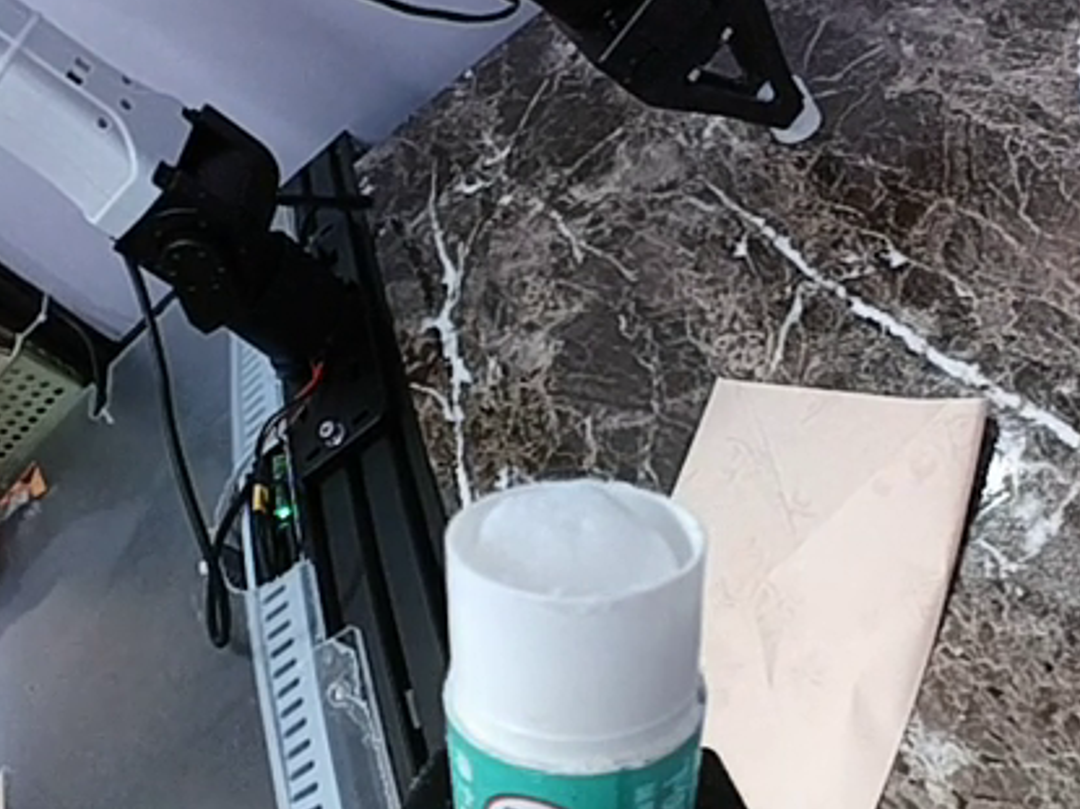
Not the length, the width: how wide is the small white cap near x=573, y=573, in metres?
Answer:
0.019 m
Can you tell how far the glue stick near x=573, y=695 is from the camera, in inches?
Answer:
2.5 in
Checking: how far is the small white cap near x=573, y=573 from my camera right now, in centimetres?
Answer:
6.4 cm
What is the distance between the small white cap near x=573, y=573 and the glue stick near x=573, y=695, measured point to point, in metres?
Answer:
0.010 m
